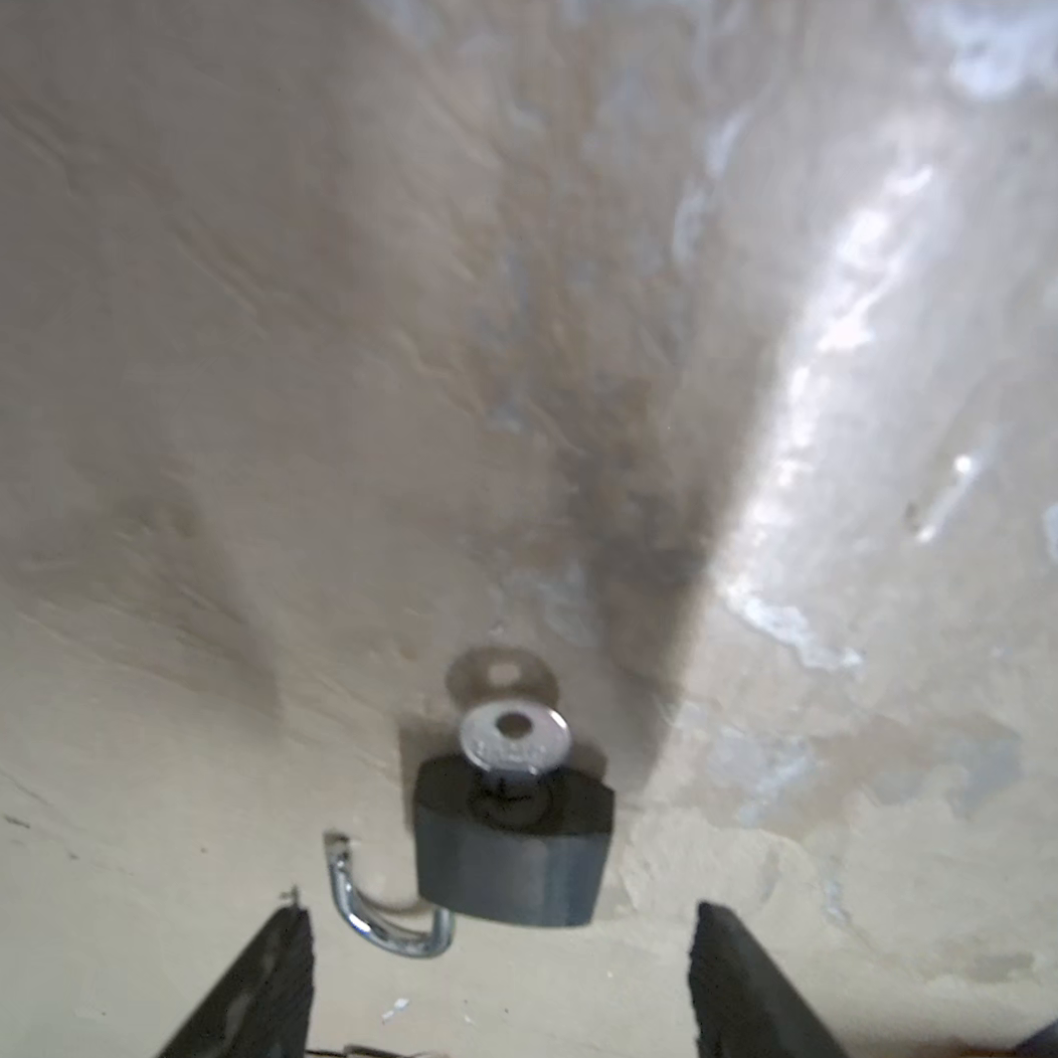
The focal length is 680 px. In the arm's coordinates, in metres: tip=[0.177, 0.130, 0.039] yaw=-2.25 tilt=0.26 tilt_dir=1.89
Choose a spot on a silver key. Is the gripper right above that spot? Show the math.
Silver key: pixel (517, 739)
Going straight down, the gripper lands at: (508, 854)
Offset right in the picture ≈ 0.000 m
Offset up in the picture ≈ 0.017 m
Picture right, in the arm's axes = (cos(yaw), sin(yaw)) = (cos(-2.25), sin(-2.25)) = (-0.628, -0.778)
Picture up, in the arm's axes = (-sin(yaw), cos(yaw)) = (0.778, -0.628)
Move = offset right × picture right + offset up × picture up = 0.000 × (-0.628, -0.778) + 0.017 × (0.778, -0.628) = (0.013, -0.011) m
Goal = tip + move = (0.177, 0.130) + (0.013, -0.011) = (0.190, 0.119) m
Length of the move = √(0.013² + (-0.011)²) = 0.017 m
Lined up (within 0.02 m)? 0.017 < 0.02, so yes
